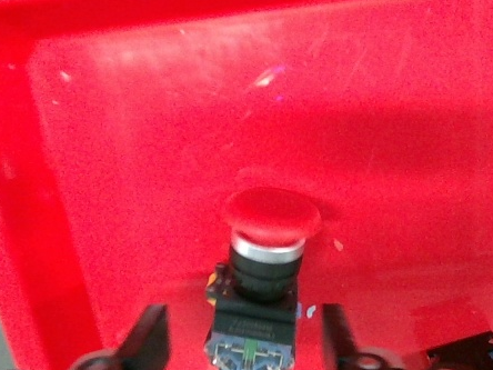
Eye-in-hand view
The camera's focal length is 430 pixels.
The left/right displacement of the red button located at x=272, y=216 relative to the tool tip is 11 millimetres to the right.
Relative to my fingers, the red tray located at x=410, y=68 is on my right.
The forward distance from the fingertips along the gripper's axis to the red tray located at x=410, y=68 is 12 millimetres.
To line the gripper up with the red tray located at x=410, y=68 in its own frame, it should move 64 millimetres to the right and 106 millimetres up.
